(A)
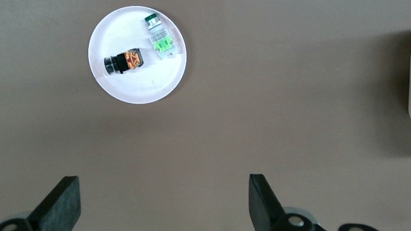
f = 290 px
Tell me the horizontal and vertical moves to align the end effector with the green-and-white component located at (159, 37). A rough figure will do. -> left by 4 cm, up by 9 cm
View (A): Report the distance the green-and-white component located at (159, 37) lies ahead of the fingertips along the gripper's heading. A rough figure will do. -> approx. 36 cm
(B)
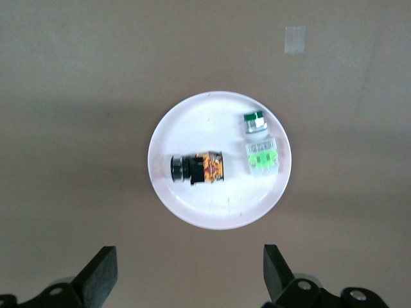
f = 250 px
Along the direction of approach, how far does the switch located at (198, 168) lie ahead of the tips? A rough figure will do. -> approx. 15 cm
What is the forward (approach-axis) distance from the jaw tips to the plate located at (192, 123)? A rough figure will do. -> approx. 17 cm
